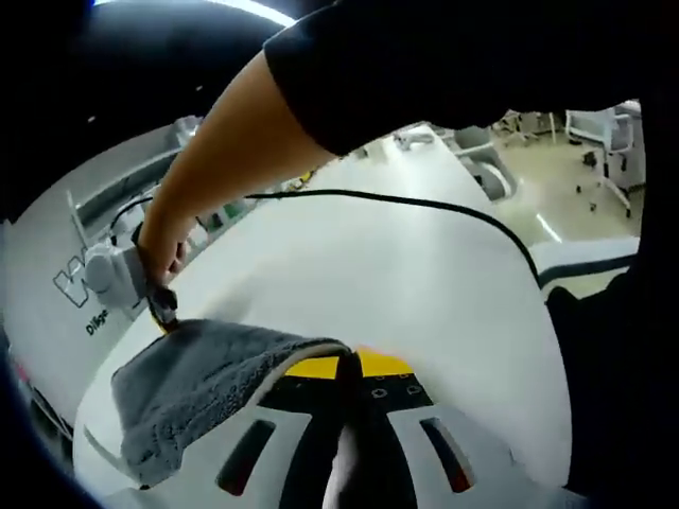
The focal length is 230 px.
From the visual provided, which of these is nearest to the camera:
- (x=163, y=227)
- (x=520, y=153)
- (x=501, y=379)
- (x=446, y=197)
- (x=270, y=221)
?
(x=501, y=379)

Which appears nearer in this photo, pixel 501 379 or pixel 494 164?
pixel 501 379

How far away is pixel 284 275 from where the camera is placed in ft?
0.89

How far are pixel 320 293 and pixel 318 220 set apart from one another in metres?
0.22

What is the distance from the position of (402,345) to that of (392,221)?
0.560 ft

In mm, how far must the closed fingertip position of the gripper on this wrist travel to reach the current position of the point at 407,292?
59

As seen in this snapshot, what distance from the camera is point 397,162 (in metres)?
0.54

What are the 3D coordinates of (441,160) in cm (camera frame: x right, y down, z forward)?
(19.4, -18.4, 38.7)

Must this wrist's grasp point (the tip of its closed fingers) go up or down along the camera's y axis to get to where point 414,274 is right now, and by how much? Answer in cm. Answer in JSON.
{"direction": "up", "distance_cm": 3.5}

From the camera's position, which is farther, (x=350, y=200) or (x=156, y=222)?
(x=350, y=200)

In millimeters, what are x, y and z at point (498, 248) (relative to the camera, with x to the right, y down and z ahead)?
(113, -4, 137)

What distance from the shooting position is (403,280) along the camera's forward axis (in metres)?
0.16

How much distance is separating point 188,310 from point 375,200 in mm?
393

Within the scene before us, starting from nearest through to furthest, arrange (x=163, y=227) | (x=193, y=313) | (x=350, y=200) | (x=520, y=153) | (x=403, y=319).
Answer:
(x=403, y=319)
(x=163, y=227)
(x=193, y=313)
(x=350, y=200)
(x=520, y=153)

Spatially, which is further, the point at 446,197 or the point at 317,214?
the point at 317,214

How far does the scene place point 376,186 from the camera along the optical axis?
42.4 cm

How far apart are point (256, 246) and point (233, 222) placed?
7.470 ft

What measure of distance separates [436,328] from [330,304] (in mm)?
90

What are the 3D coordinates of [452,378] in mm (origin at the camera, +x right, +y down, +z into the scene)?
(51, 58, 85)

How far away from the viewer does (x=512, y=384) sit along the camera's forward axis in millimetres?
64

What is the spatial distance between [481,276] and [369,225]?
0.555ft

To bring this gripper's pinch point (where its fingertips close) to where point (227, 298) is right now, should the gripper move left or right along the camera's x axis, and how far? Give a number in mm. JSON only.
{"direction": "left", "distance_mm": 167}

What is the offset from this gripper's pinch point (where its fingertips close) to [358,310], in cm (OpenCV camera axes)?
(1.3, -1.0, 3.5)

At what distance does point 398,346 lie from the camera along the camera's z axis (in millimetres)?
117

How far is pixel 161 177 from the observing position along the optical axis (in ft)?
6.89

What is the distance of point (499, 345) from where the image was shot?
0.277ft

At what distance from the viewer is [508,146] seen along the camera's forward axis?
234.6cm
